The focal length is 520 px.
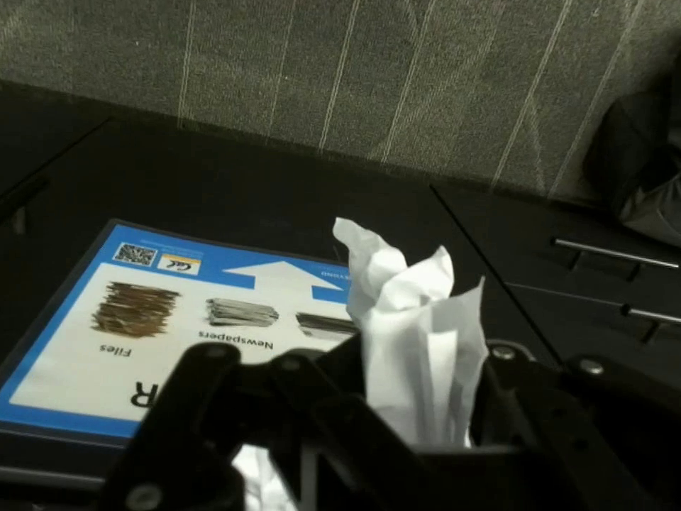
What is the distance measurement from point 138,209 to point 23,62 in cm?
48.7

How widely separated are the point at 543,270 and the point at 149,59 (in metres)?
0.634

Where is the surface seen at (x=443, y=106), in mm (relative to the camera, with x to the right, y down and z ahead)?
(167, -245, 863)

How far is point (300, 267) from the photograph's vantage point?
0.443 metres

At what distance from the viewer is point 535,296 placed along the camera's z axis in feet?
1.701

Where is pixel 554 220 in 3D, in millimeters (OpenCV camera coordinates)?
(318, -52, 790)

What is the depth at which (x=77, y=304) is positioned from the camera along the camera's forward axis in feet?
1.054

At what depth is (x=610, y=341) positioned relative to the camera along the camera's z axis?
1.547 feet

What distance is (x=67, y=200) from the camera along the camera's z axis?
446 mm

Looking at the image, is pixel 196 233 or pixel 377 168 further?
pixel 377 168

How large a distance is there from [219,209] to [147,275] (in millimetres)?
154

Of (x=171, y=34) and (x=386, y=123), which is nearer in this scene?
(x=171, y=34)

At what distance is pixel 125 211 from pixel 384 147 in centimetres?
52.6

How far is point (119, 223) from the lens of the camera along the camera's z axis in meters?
0.433

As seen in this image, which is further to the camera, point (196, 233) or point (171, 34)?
point (171, 34)

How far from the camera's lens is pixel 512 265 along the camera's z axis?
1.902ft

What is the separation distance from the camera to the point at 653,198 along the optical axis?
759 mm

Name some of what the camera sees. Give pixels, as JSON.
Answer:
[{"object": "crumpled white paper", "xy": [421, 355]}]
